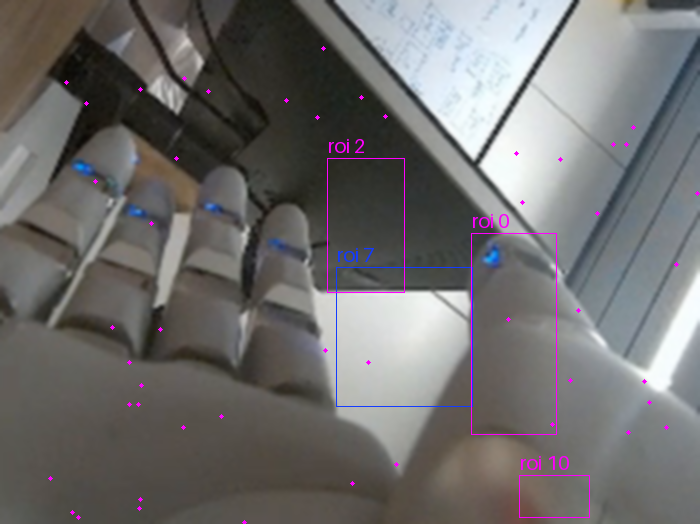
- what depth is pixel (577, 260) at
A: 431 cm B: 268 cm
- B: 268 cm
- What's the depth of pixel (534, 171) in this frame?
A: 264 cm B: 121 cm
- A: 264 cm
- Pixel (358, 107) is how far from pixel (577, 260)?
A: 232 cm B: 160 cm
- A: 232 cm
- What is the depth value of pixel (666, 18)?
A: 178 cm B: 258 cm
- B: 258 cm
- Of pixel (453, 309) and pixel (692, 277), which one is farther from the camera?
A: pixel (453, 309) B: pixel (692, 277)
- A: pixel (453, 309)
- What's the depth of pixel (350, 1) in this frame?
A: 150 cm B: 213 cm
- B: 213 cm
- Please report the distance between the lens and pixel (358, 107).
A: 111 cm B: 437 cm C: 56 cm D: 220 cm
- C: 56 cm
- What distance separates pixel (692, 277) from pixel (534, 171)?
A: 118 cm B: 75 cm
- B: 75 cm
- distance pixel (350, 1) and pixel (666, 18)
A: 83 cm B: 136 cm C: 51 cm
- B: 136 cm
